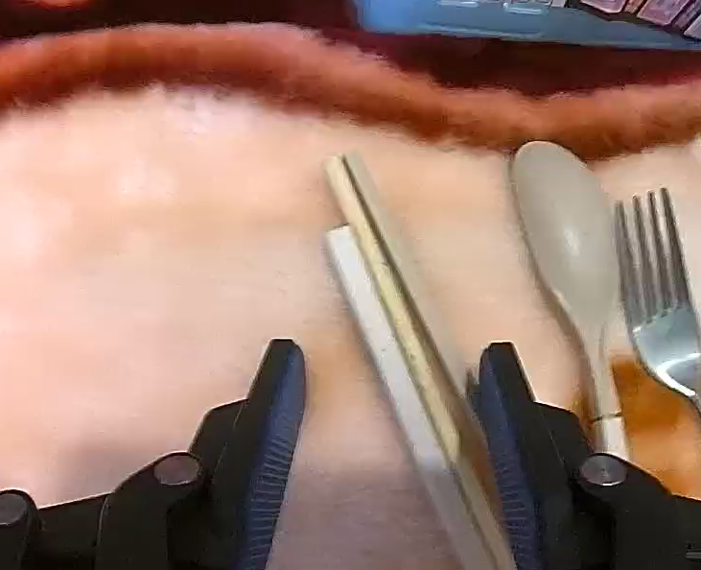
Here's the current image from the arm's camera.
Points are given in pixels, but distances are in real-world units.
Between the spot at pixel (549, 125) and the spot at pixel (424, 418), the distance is 92mm.
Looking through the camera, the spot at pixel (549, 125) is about 161mm away.
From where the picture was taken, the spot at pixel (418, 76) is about 161mm away.
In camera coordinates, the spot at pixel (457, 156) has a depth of 153mm.
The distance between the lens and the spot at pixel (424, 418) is 130mm.
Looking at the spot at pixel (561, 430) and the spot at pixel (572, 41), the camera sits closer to the spot at pixel (561, 430).
